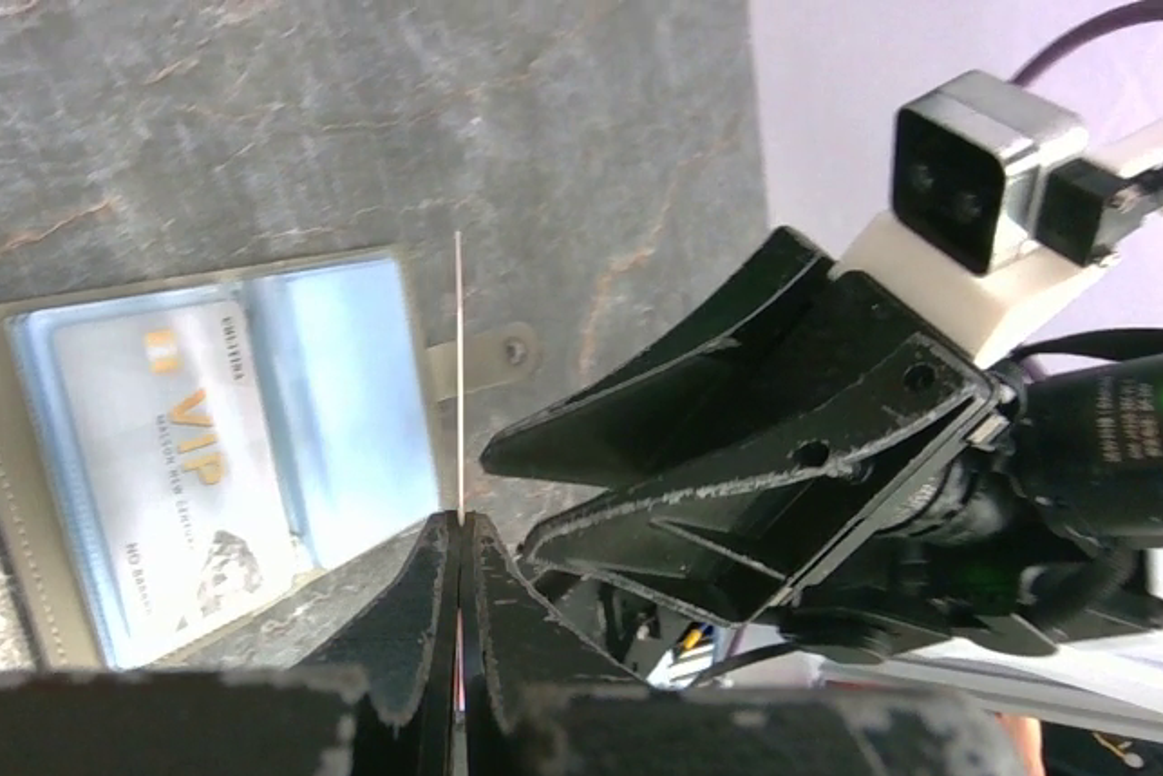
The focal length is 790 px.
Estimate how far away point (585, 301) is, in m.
0.41
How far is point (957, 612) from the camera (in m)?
0.33
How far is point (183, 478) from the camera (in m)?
0.21
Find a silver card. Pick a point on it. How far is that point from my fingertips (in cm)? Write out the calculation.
Where the fingertips would meet: at (461, 534), depth ≈ 14.9 cm
Silver card: at (136, 366), depth ≈ 20.2 cm
Forward = object depth - fingertip depth = 20.2 - 14.9 = 5.3 cm
Right of the fingertips ≈ -8.5 cm
Down from the fingertips ≈ -3.7 cm
Distance = √(forward² + right² + down²) = √(5.3² + (-8.5)² + (-3.7)²) = 10.7 cm
